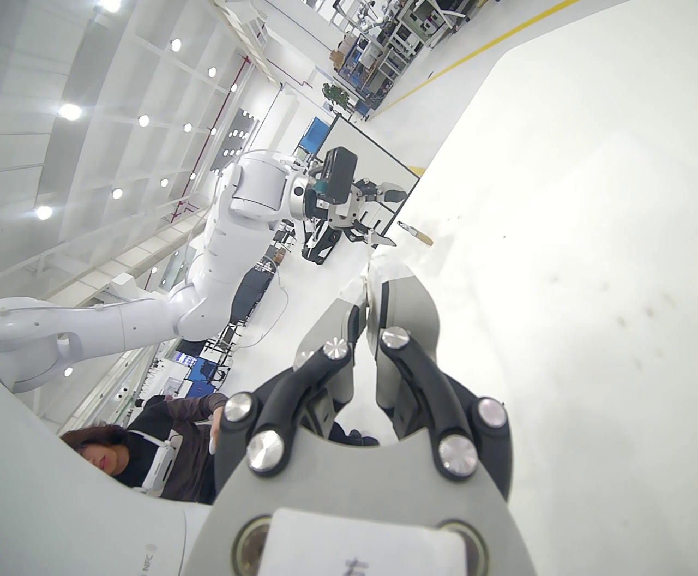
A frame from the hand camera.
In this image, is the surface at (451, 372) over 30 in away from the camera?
no
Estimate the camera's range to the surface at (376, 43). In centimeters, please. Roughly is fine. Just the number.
436
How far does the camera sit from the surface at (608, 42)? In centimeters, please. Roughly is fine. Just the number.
28
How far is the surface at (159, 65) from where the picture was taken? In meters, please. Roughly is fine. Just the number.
3.29
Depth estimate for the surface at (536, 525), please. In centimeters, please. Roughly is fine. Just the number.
16
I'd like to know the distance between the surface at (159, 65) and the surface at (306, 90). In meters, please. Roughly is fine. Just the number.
2.78
